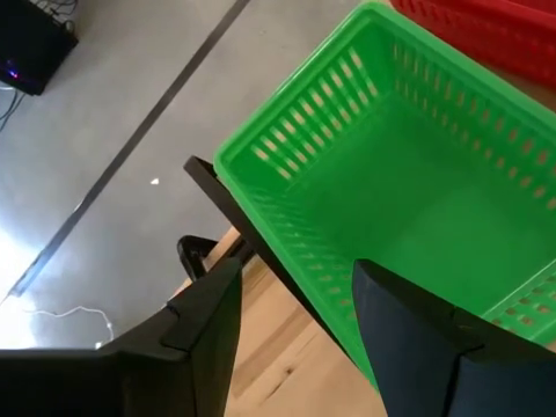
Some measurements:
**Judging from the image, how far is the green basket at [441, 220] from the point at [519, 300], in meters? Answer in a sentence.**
In the real scene, the green basket at [441, 220] and the point at [519, 300] are separated by 0.050 meters, point to point.

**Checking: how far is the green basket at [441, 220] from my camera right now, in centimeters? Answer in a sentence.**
From where the picture was taken, the green basket at [441, 220] is about 19.6 centimeters away.

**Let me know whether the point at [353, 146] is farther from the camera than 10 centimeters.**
yes

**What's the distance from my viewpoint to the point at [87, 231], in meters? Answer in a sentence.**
In camera coordinates, the point at [87, 231] has a depth of 1.857 meters.

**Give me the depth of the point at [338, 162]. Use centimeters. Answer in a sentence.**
The point at [338, 162] has a depth from the camera of 22.8 centimeters.

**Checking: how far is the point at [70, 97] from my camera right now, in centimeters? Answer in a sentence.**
From the lens, the point at [70, 97] is about 220.7 centimeters away.

